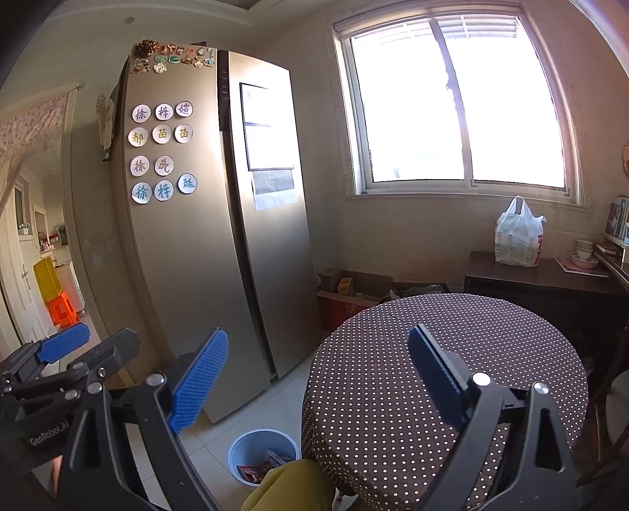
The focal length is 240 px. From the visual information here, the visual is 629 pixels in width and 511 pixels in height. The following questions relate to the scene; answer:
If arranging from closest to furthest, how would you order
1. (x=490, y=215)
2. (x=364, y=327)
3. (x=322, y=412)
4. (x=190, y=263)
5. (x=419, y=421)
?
(x=419, y=421) → (x=322, y=412) → (x=364, y=327) → (x=190, y=263) → (x=490, y=215)

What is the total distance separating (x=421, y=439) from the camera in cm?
23.3

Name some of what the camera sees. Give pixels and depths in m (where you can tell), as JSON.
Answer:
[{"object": "dark side table", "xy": [550, 275]}, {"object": "brown dotted cloth", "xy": [451, 353]}, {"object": "white plastic bag", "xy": [517, 236], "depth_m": 0.794}]

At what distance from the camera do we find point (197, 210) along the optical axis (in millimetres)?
800

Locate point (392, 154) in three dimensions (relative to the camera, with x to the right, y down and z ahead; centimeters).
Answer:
(48.2, -69.5, 137.3)

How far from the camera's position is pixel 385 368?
1.247 feet

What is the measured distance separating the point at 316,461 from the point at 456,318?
44.6 cm

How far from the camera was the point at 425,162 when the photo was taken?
126.2cm

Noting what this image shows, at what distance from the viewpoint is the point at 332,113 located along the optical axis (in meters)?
1.371

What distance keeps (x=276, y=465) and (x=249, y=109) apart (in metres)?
1.470

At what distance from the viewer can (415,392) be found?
31.6 cm

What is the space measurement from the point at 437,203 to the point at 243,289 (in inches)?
42.86

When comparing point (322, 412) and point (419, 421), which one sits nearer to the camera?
point (419, 421)

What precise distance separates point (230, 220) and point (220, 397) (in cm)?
80.9

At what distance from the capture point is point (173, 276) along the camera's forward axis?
0.759 metres

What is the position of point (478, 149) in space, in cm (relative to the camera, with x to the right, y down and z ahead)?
(90.3, -63.6, 101.9)

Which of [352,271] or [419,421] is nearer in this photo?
[419,421]

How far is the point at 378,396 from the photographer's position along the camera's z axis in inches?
12.75
